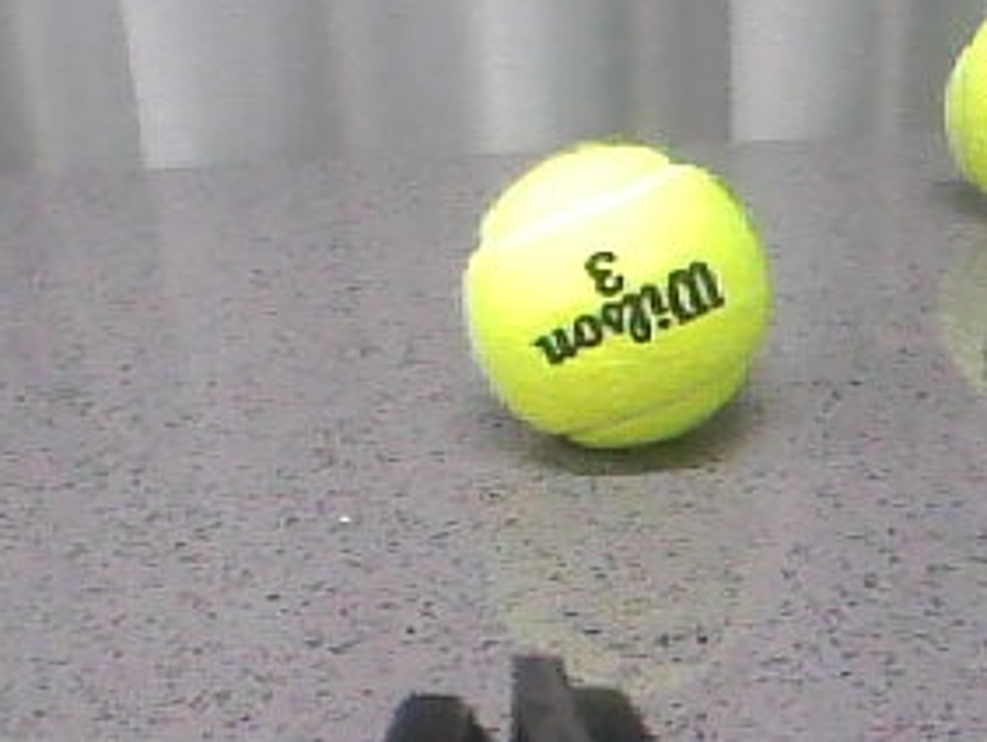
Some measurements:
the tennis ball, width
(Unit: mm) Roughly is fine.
67 mm
